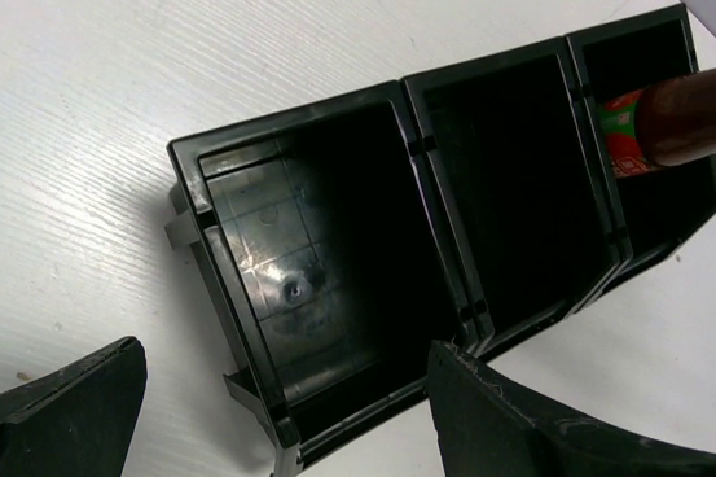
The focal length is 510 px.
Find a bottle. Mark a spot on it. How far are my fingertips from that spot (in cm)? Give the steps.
Where the fingertips would meet: pixel (283, 350), depth ≈ 14.9 cm
Bottle: pixel (664, 125), depth ≈ 29.3 cm
Forward = object depth - fingertip depth = 29.3 - 14.9 = 14.4 cm
Right of the fingertips ≈ 21.7 cm
Down from the fingertips ≈ -11.4 cm
Total distance = sqrt(forward^2 + right^2 + down^2) = sqrt(14.4^2 + 21.7^2 + (-11.4)^2) = 28.4 cm
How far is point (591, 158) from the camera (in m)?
0.301
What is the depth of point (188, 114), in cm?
28.7
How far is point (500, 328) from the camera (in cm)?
32.4
